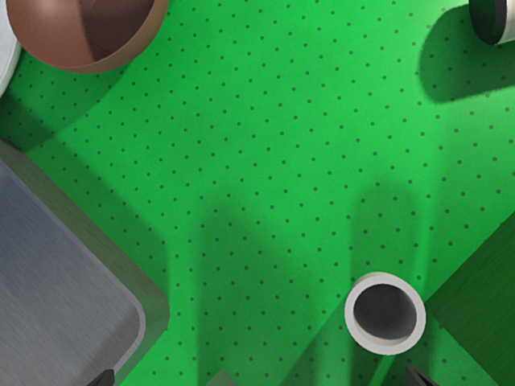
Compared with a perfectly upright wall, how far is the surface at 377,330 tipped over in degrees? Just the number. 4
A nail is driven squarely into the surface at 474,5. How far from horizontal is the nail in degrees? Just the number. 0
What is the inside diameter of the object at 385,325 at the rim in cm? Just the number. 4
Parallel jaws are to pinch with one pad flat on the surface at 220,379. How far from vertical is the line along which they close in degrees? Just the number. 90
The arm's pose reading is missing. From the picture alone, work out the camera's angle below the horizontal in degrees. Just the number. 77
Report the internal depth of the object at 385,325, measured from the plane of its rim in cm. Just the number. 5
